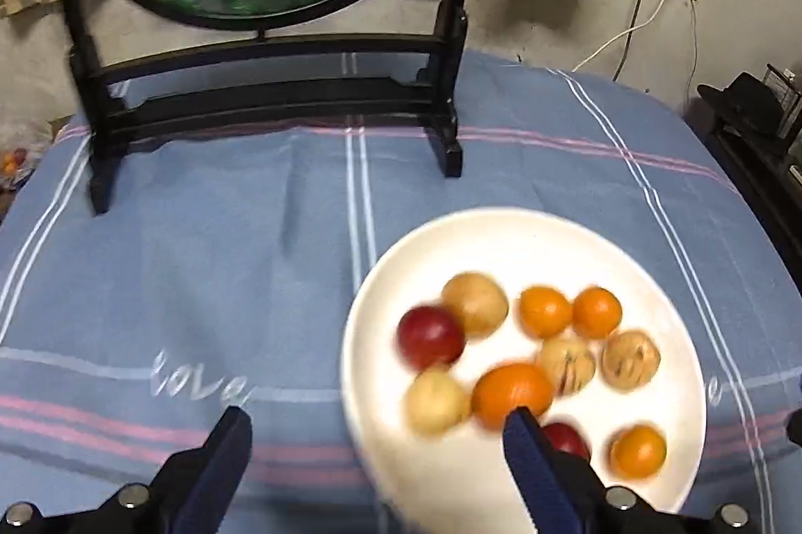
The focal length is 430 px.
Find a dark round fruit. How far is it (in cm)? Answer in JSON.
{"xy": [431, 336], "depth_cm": 23.4}
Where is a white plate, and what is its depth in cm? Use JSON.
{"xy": [451, 484], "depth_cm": 22.2}
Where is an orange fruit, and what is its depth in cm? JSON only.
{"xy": [520, 384], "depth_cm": 21.5}
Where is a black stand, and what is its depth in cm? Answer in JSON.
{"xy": [377, 98], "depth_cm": 38.2}
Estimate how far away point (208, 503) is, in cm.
8.1
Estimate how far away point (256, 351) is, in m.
0.265
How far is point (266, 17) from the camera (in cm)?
29.4
